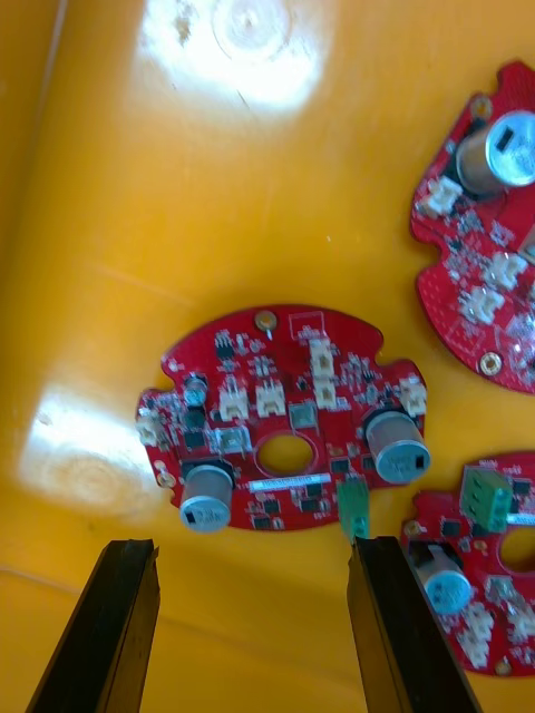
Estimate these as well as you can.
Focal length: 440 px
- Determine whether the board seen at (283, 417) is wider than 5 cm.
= yes
